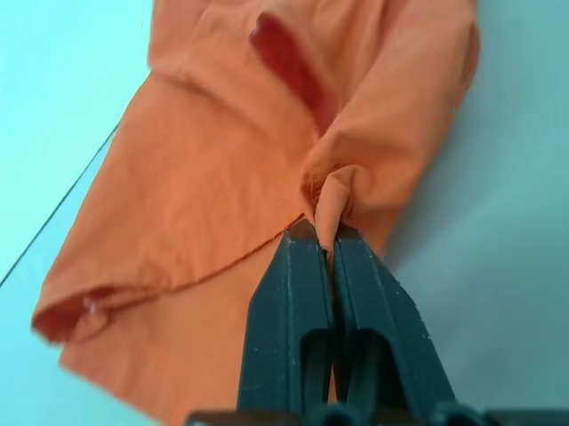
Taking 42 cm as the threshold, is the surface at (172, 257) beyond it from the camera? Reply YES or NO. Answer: NO
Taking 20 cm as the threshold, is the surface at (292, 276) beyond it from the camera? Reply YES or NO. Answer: NO
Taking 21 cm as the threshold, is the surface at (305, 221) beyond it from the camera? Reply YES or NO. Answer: NO
